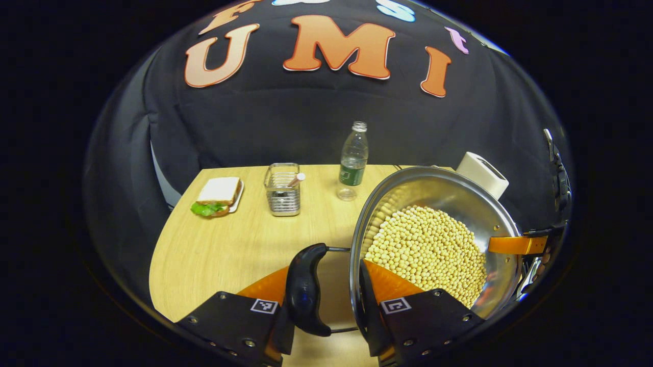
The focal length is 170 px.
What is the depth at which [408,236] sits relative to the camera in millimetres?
178

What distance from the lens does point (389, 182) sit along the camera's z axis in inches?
6.34

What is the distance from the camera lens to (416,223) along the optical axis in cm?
19.5

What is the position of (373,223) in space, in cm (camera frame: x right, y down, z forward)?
(5.4, 4.8, 17.5)

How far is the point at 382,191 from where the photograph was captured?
0.506 feet

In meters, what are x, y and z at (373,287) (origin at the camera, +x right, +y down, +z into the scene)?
(0.032, 0.077, 0.086)

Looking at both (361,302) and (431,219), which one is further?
(431,219)

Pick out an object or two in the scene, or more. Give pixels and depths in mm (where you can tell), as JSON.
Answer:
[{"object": "wire basket", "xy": [282, 189]}, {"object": "wooden table", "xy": [228, 250]}, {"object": "steel pot", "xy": [438, 179], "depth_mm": 187}, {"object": "plate", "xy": [236, 202]}, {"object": "water bottle", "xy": [351, 161]}]

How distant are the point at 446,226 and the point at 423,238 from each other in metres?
0.05

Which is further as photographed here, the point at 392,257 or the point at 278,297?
the point at 392,257

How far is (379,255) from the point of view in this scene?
159 millimetres

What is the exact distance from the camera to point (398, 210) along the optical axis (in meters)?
0.20

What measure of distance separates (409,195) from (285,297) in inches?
7.75

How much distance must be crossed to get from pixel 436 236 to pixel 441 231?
1.4 cm

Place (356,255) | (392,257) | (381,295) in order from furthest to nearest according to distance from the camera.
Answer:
(392,257)
(356,255)
(381,295)

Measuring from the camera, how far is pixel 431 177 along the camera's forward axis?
0.19 meters

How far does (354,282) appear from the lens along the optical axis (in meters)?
0.09

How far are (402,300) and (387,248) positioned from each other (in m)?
0.11
